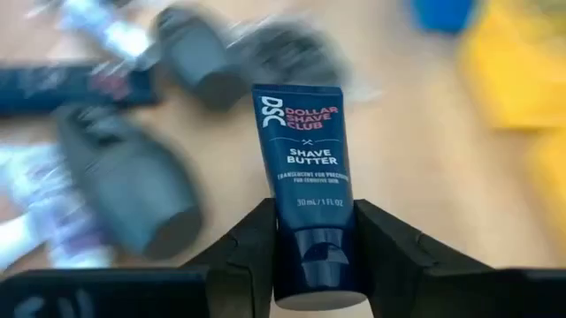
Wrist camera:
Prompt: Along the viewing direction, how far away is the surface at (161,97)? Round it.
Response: 0.22 m

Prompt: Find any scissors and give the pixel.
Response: I can't find the scissors in this picture.

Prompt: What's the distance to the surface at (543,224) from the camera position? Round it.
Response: 0.19 m

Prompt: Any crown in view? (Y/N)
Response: N

